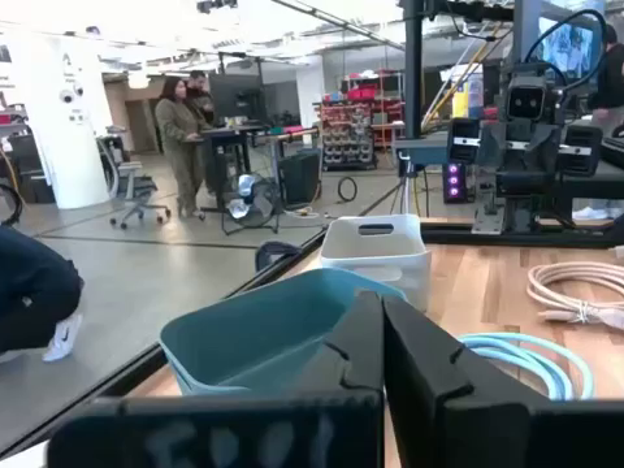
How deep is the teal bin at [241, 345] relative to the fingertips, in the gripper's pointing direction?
Approximately 0.275 meters.
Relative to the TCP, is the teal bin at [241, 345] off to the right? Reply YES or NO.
NO
